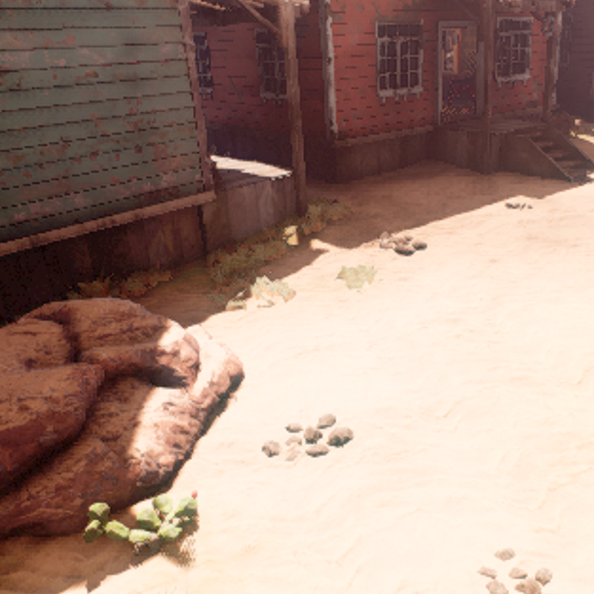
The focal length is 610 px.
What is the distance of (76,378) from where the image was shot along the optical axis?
15.5ft

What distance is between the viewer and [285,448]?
5.02 m

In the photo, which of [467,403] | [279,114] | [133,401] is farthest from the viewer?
[279,114]

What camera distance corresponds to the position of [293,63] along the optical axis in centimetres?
979

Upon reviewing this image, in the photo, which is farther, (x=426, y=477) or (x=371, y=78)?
(x=371, y=78)

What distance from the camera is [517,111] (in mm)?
15924

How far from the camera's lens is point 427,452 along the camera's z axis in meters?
4.81

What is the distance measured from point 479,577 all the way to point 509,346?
3.34 metres

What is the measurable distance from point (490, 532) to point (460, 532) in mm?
191

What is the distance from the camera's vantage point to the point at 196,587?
358 cm

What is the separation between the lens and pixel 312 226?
34.0 feet

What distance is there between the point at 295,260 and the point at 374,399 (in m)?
3.90

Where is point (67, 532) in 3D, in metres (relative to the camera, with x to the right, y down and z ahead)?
(-1.51, 1.58, 4.26)

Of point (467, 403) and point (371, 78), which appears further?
point (371, 78)

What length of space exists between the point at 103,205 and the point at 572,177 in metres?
9.24

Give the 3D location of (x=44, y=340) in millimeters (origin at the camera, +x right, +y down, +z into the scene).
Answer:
(-2106, 369, 5393)

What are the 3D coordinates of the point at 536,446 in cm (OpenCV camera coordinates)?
(192, 120, 470)

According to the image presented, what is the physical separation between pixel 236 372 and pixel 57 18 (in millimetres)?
4814

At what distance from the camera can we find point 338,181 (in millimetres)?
13573

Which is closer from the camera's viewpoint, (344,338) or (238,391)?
(238,391)

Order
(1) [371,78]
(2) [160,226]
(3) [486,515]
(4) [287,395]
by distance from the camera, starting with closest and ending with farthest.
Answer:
1. (3) [486,515]
2. (4) [287,395]
3. (2) [160,226]
4. (1) [371,78]

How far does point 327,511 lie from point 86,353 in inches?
93.3

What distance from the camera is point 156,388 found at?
5.32 m
